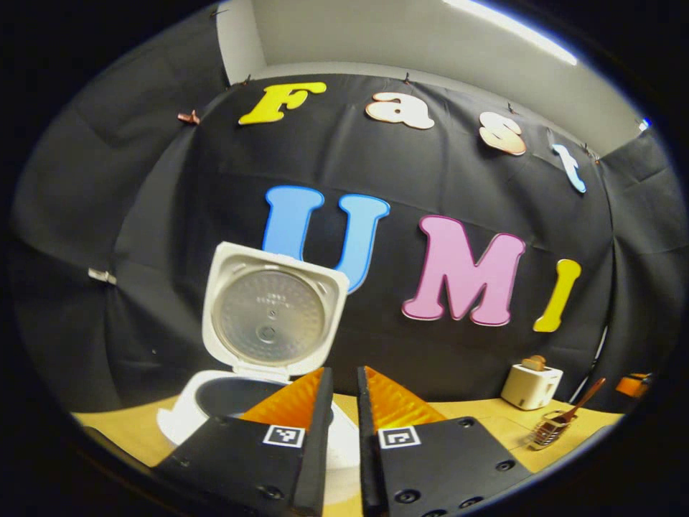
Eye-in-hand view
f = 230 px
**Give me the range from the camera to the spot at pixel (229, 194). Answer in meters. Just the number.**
0.616

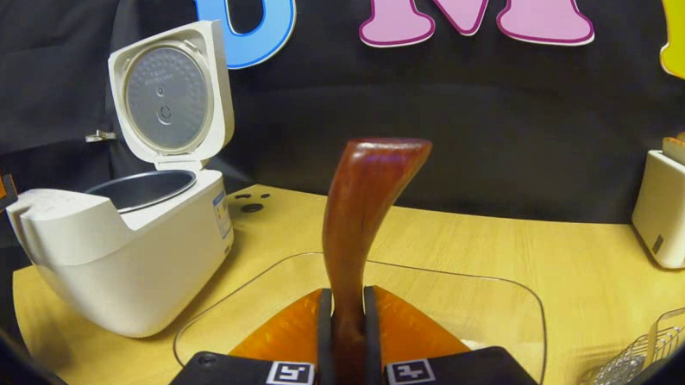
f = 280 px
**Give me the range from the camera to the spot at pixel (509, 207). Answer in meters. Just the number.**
0.433

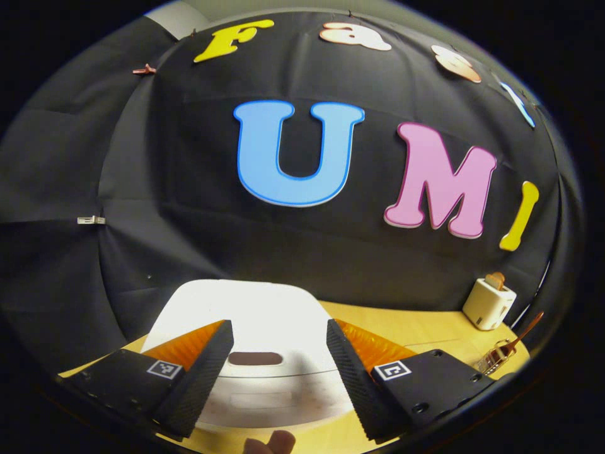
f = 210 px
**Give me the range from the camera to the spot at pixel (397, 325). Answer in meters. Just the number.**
0.516

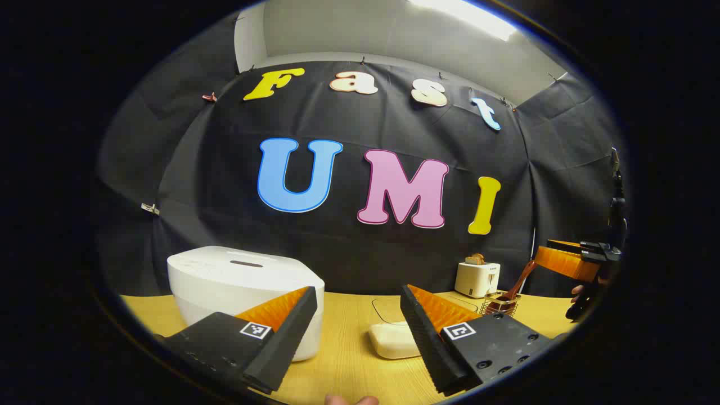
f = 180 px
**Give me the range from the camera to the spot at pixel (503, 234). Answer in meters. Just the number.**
0.670

